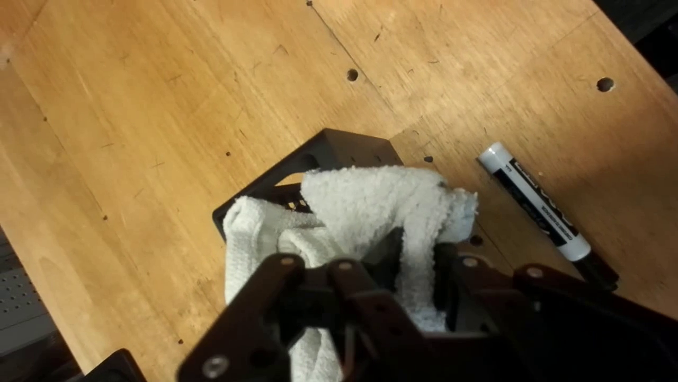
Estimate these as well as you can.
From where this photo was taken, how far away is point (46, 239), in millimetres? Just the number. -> 447
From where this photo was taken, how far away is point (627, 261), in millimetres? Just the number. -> 256
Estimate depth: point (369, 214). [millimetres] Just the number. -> 162
